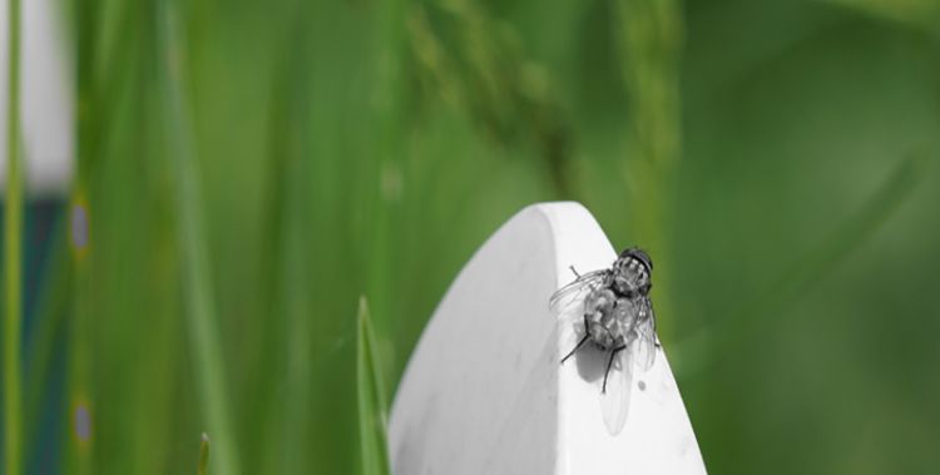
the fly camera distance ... 5.9 inches
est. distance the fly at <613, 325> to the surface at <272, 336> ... 2.2 inches
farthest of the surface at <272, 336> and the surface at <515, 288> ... the surface at <272, 336>
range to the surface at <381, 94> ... 7.0 inches
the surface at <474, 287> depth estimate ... 6.3 inches
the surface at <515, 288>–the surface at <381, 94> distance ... 1.2 inches
